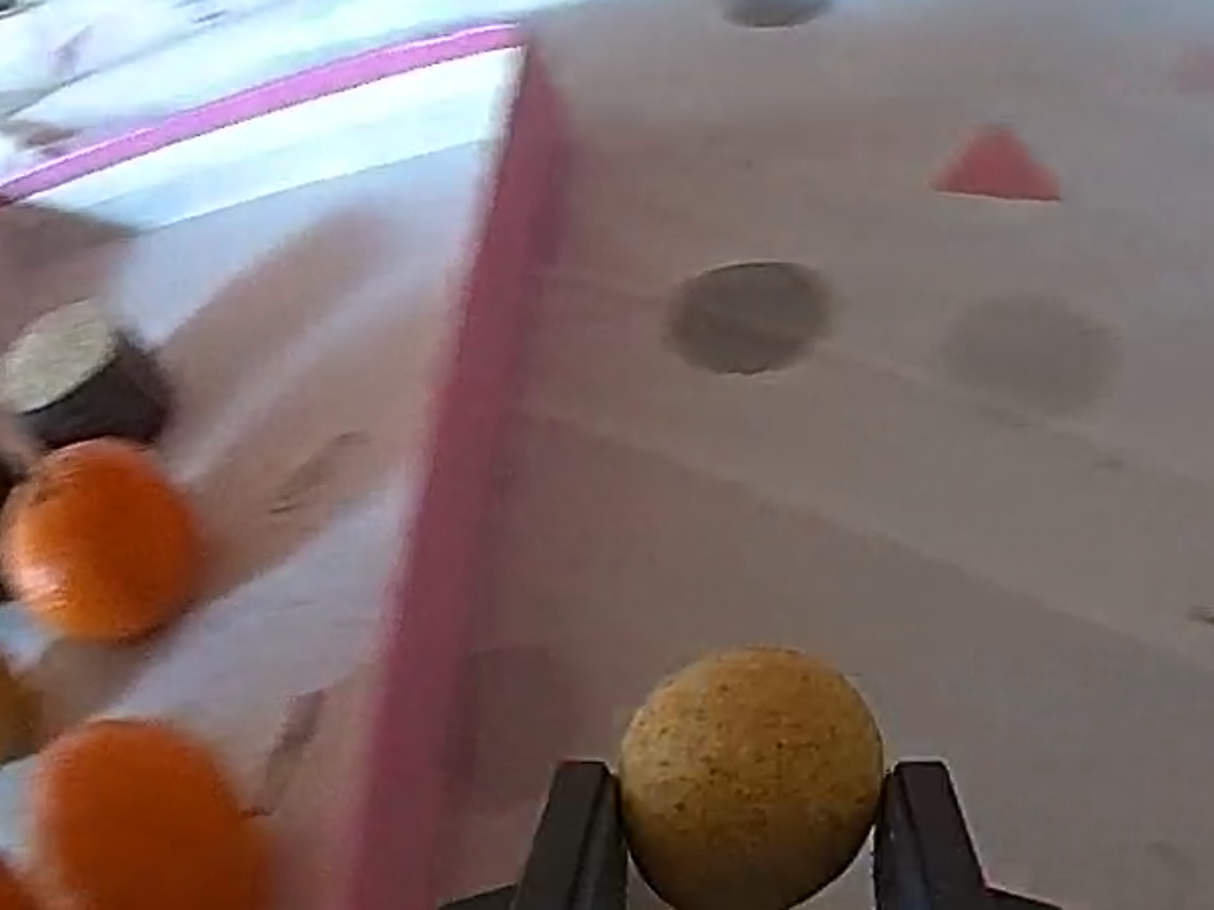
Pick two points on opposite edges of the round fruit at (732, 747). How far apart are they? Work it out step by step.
Physical size ≈ 2.5 cm
Opposite edges: (691, 664), (808, 899)
Size in pixels = √((808 - 691)² + (899 - 664)²) = 263 px
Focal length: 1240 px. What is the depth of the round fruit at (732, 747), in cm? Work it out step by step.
Distance from the camera = focal length · physical size / size in pixels = 1240 · 2.5 / 263 = 11.8 cm
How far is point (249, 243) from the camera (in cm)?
29.6
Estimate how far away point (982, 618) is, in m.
0.191
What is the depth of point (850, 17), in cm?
29.4
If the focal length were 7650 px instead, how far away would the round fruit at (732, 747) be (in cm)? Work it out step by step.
Distance from the camera = focal length · physical size / size in pixels = 7650 · 2.5 / 263 = 72.7 cm
